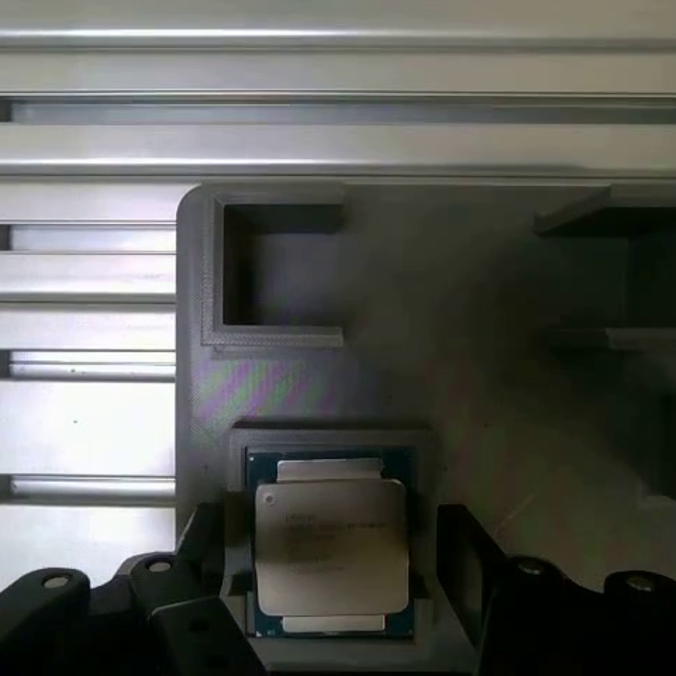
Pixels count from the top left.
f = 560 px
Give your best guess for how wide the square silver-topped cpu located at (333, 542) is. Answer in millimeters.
42 millimeters
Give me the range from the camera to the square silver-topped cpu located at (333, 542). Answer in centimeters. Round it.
15 centimeters
